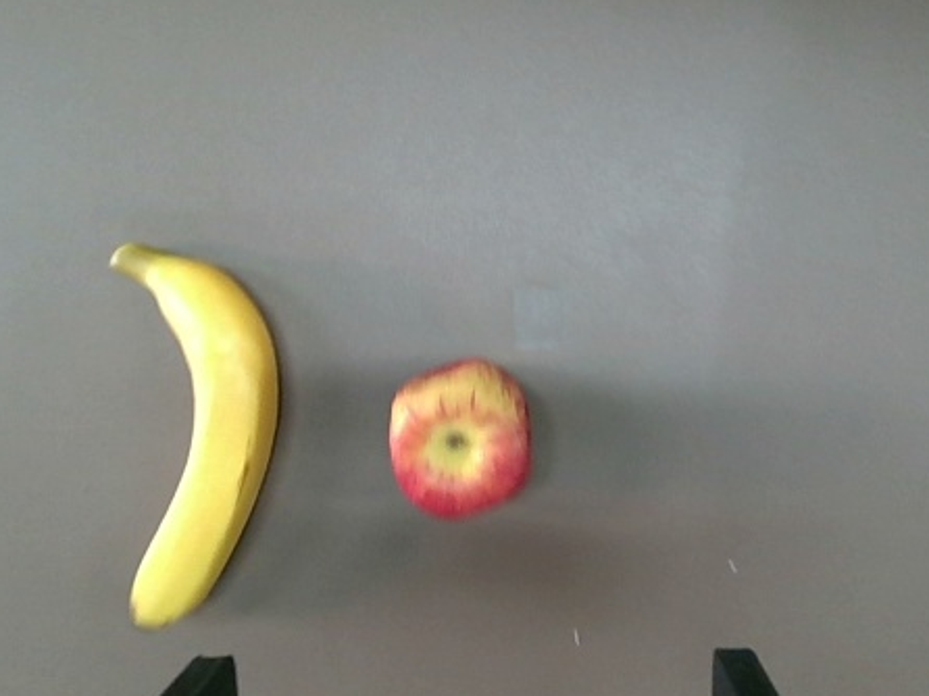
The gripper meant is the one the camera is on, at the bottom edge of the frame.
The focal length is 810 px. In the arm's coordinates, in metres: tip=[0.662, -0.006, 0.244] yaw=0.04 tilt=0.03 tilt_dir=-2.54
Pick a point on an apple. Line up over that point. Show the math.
Apple: at (459, 442)
Spot straight below the gripper: (519, 460)
Gap right in the image ≈ -0.026 m
Gap up in the image ≈ 0.009 m
Image right, in the arm's axes = (cos(yaw), sin(yaw)) = (cos(0.04), sin(0.04)) = (0.999, 0.040)
Image up, in the arm's axes = (-sin(yaw), cos(yaw)) = (-0.040, 0.999)
Move = gap right * image right + gap up * image up = -0.026 * (0.999, 0.040) + 0.009 * (-0.040, 0.999) = (-0.026, 0.008) m
Target = tip + move = (0.662, -0.006) + (-0.026, 0.008) = (0.636, 0.002) m
Distance to move = sqrt((-0.026)^2 + 0.008^2) = 0.027 m
Lined up already (within 0.02 m)? 0.027 >= 0.02, so no
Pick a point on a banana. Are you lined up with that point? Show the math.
Banana: at (215, 430)
Spot straight below the gripper: (519, 460)
Gap right in the image ≈ -0.144 m
Gap up in the image ≈ 0.012 m
Image right, in the arm's axes = (cos(yaw), sin(yaw)) = (cos(0.04), sin(0.04)) = (0.999, 0.040)
Image up, in the arm's axes = (-sin(yaw), cos(yaw)) = (-0.040, 0.999)
Move = gap right * image right + gap up * image up = -0.144 * (0.999, 0.040) + 0.012 * (-0.040, 0.999) = (-0.144, 0.006) m
Target = tip + move = (0.662, -0.006) + (-0.144, 0.006) = (0.518, 0.000) m
Distance to move = sqrt((-0.144)^2 + 0.006^2) = 0.144 m
Lined up (within 0.02 m)? 0.144 >= 0.02, so no
